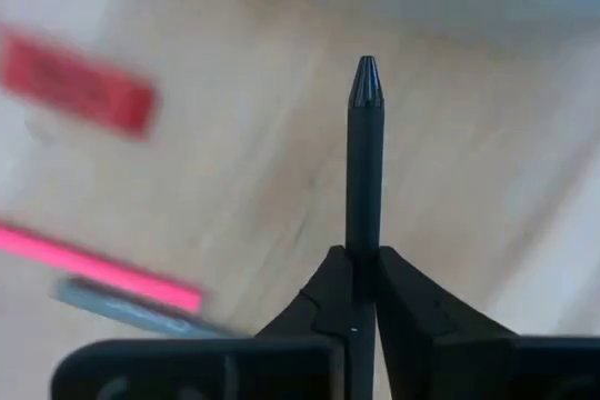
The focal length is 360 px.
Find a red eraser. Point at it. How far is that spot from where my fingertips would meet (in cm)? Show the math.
Where the fingertips would meet: at (362, 266), depth ~ 11.0 cm
Red eraser: at (76, 83), depth ~ 12.7 cm
Forward = object depth - fingertip depth = 12.7 - 11.0 = 1.7 cm
Right of the fingertips ~ -10.1 cm
Down from the fingertips ~ -6.2 cm
Distance = sqrt(forward**2 + right**2 + down**2) = sqrt(1.7**2 + (-10.1)**2 + (-6.2)**2) = 12.0 cm
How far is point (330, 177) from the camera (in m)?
0.15
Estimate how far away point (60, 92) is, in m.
0.13
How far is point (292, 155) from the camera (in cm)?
14.4
